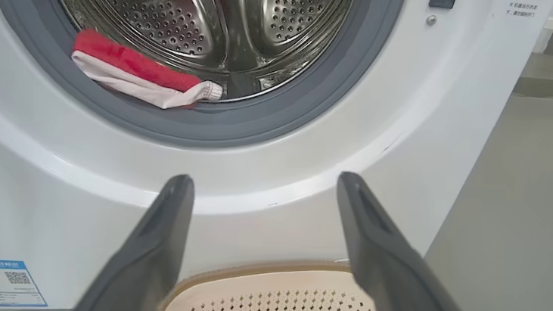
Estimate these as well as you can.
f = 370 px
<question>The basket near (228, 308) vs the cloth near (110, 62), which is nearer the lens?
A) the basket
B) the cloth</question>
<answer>B)</answer>
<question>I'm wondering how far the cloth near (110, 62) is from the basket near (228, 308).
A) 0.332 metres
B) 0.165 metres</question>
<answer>A)</answer>
